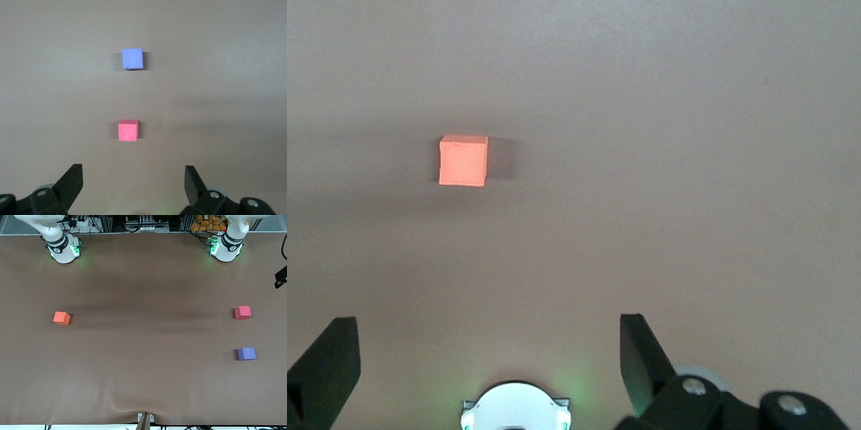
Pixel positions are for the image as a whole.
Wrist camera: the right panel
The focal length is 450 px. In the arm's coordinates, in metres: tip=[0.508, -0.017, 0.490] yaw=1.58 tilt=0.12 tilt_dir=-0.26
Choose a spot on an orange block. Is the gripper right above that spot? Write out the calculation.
Orange block: at (464, 161)
Spot straight below the gripper: (518, 123)
Error right in the image ≈ -0.072 m
Error up in the image ≈ -0.041 m
Image right, in the arm's axes = (cos(yaw), sin(yaw)) = (cos(1.58), sin(1.58)) = (-0.009, 1.000)
Image up, in the arm's axes = (-sin(yaw), cos(yaw)) = (-1.000, -0.009)
Move = error right * image right + error up * image up = -0.072 * (-0.009, 1.000) + (-0.041) * (-1.000, -0.009) = (0.042, -0.072) m
Goal = tip + move = (0.508, -0.017) + (0.042, -0.072) = (0.550, -0.089) m
Distance to move = sqrt(0.042^2 + (-0.072)^2) = 0.083 m
Lined up (within 0.02 m)? 0.083 >= 0.02, so no
